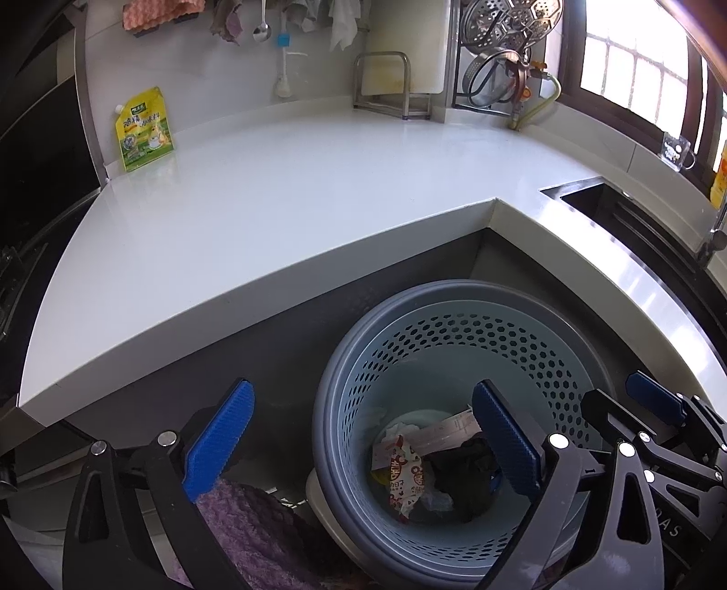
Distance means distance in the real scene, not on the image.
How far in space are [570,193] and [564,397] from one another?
288 mm

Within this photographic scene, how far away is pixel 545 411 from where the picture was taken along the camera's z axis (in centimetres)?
26.2

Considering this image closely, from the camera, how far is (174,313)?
0.458 ft

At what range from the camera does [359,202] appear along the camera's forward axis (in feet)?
0.735

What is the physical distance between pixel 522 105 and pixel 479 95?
187mm

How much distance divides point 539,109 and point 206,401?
94.2cm

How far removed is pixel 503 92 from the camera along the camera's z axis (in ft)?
1.608

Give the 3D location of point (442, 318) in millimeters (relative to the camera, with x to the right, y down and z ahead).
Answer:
(82, 15, 280)

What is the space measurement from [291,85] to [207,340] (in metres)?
0.677

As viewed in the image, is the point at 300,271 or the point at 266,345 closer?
the point at 300,271

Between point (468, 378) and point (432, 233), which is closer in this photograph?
point (432, 233)

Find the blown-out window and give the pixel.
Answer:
[636, 68]

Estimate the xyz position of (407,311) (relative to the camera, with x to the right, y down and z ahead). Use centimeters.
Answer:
(4.0, 0.7, 25.2)

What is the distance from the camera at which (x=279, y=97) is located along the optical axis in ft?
1.734

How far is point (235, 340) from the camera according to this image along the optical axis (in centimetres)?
18.4

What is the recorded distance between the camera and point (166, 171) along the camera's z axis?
0.343 m

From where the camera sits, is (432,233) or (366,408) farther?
(366,408)

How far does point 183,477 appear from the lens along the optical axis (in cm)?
5.3
